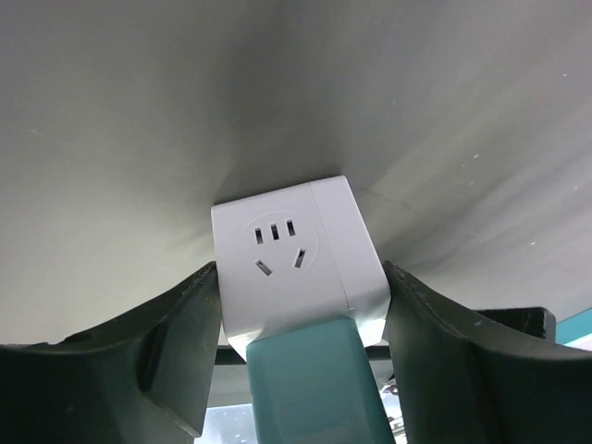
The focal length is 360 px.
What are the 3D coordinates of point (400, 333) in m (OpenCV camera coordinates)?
(0.032, 0.036, 0.116)

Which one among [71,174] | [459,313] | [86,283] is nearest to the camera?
[459,313]

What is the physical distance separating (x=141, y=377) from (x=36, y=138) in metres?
0.085

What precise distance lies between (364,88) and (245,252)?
0.072m

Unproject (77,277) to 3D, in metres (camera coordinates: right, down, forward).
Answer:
(-0.107, 0.026, 0.171)

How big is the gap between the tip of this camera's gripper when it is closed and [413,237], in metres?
0.100

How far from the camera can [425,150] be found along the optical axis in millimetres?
160

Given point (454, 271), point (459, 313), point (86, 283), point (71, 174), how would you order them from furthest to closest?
1. point (454, 271)
2. point (86, 283)
3. point (71, 174)
4. point (459, 313)

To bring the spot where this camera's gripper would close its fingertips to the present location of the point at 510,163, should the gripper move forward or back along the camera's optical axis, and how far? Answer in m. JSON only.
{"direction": "forward", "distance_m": 0.034}

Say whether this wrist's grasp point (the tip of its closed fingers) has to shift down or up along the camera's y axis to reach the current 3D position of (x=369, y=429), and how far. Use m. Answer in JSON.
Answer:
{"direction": "down", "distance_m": 0.040}

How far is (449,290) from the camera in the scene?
316 millimetres

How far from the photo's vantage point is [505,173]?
19.0 centimetres

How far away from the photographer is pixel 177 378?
0.093 m

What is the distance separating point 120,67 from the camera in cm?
10.0

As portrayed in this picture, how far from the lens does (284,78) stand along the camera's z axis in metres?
0.115

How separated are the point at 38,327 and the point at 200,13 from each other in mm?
196

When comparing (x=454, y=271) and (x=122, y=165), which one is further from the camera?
(x=454, y=271)

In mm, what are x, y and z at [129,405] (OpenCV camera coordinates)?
(-33, 35, 68)

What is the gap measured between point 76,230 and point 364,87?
12.7 cm

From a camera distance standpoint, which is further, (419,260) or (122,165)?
(419,260)

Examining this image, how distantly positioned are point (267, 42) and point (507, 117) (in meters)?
0.112

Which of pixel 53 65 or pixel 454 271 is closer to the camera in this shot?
pixel 53 65

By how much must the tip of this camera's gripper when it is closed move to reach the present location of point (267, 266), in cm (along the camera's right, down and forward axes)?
(-1.3, -0.4, -2.2)

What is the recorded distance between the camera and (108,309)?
0.201 m

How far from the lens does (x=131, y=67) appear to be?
101mm

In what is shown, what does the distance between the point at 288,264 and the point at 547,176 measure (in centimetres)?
16.7

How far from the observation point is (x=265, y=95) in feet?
0.389
